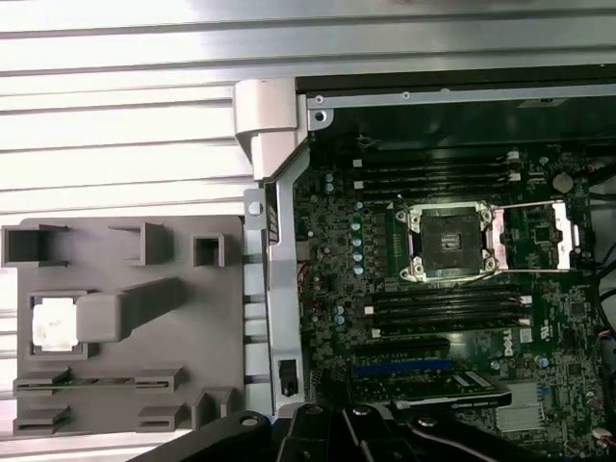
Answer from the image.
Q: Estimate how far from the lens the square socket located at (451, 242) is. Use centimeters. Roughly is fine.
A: 36 cm.
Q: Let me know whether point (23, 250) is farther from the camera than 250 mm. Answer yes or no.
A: Yes.
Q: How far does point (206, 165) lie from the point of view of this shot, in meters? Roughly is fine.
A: 0.38 m.
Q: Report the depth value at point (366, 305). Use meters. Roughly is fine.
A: 0.35 m.
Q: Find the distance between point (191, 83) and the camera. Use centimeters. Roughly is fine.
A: 38 cm.
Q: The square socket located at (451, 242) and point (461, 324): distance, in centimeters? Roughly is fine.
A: 8 cm.
